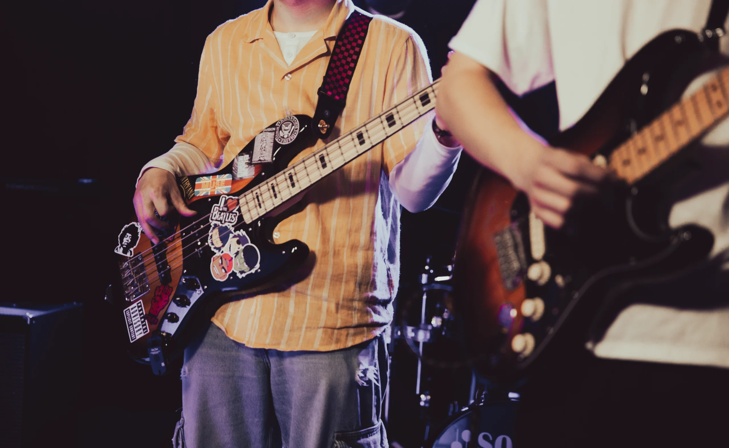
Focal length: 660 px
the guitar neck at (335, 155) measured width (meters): 0.05
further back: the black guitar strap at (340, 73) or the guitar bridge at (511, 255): black guitar strap
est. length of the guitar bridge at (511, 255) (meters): 0.08
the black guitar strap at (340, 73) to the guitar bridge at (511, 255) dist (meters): 0.66
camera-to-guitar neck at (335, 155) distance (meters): 1.25
